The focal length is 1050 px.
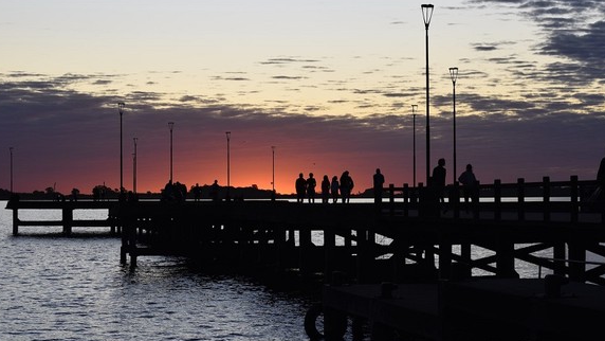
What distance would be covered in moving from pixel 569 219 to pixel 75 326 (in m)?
19.1

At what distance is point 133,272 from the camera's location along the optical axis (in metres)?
63.4

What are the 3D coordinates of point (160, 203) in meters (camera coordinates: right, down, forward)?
(-9.23, 2.16, 67.83)

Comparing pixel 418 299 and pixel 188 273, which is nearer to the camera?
pixel 418 299

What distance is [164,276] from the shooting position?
59322 mm

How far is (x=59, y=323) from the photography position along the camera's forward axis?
38930mm

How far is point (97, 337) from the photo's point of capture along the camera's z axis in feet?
114

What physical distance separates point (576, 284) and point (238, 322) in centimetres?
1891

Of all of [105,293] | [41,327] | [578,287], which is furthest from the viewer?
[105,293]

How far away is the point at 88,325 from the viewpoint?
1499 inches

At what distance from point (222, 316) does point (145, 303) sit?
658cm

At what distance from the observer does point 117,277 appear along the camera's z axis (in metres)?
60.4

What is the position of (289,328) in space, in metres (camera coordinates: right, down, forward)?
(-0.45, 5.33, 35.32)

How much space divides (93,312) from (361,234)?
12.4m

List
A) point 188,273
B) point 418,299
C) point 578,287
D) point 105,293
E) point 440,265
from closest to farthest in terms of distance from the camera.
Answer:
point 578,287, point 418,299, point 440,265, point 105,293, point 188,273

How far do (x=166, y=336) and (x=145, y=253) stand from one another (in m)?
26.3

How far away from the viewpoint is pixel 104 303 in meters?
46.3

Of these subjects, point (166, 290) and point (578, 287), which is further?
point (166, 290)

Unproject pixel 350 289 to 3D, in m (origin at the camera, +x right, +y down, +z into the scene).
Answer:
(1.25, 3.10, 27.27)

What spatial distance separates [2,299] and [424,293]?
96.7 feet

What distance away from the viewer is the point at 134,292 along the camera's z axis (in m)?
50.8

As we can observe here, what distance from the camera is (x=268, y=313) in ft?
131

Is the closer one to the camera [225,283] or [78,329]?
[78,329]
